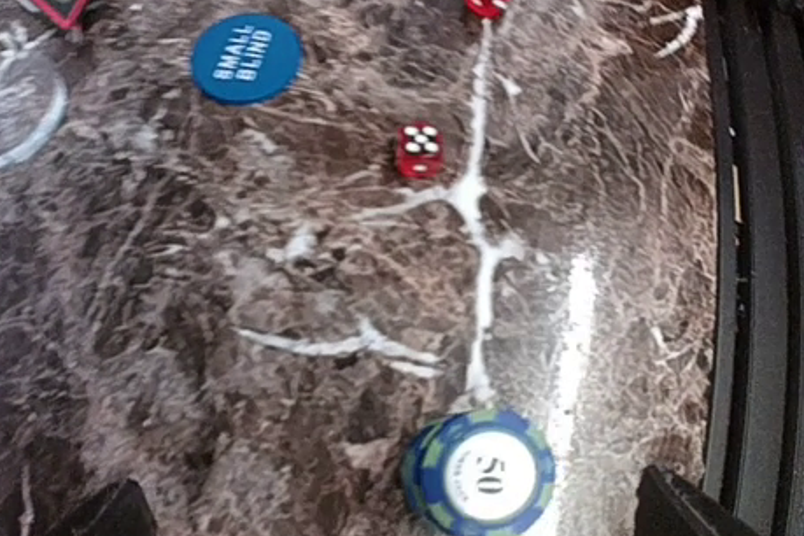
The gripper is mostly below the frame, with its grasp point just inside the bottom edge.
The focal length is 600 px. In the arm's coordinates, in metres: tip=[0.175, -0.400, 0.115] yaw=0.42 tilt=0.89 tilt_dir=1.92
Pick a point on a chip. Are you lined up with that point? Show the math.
Chip: at (477, 470)
Going straight down, the gripper lands at: (368, 501)
Gap right in the image ≈ 0.030 m
Gap up in the image ≈ 0.010 m
Image right, in the arm's axes = (cos(yaw), sin(yaw)) = (cos(0.42), sin(0.42)) = (0.913, 0.408)
Image up, in the arm's axes = (-sin(yaw), cos(yaw)) = (-0.408, 0.913)
Move = gap right · image right + gap up · image up = 0.030 · (0.913, 0.408) + 0.010 · (-0.408, 0.913) = (0.023, 0.021) m
New position = tip + move = (0.175, -0.400) + (0.023, 0.021) = (0.198, -0.379) m
Length of the move = √(0.023² + 0.021²) = 0.031 m
Lined up (within 0.02 m)? 0.031 ≥ 0.02, so no
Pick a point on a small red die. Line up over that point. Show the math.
Small red die: at (419, 158)
Going straight down, the gripper lands at: (368, 501)
Gap right in the image ≈ 0.019 m
Gap up in the image ≈ 0.121 m
Image right, in the arm's axes = (cos(yaw), sin(yaw)) = (cos(0.42), sin(0.42)) = (0.913, 0.408)
Image up, in the arm's axes = (-sin(yaw), cos(yaw)) = (-0.408, 0.913)
Move = gap right · image right + gap up · image up = 0.019 · (0.913, 0.408) + 0.121 · (-0.408, 0.913) = (-0.032, 0.118) m
New position = tip + move = (0.175, -0.400) + (-0.032, 0.118) = (0.143, -0.282) m
Length of the move = √((-0.032)² + 0.118²) = 0.122 m
Lined up before the move (within 0.02 m)? 0.122 ≥ 0.02, so no
